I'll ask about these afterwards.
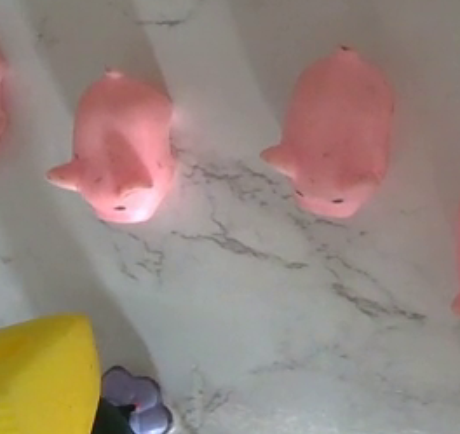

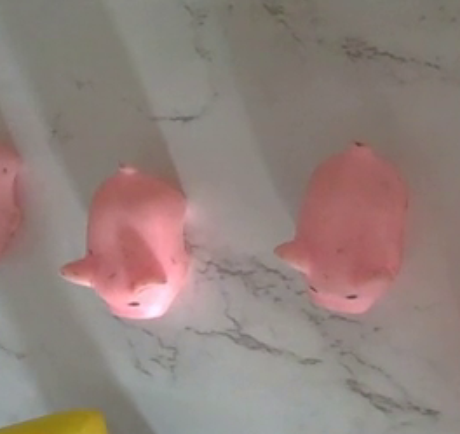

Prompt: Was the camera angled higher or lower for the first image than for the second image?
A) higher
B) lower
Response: B

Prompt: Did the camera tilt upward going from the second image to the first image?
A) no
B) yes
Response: A

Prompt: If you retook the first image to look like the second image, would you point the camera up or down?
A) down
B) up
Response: B

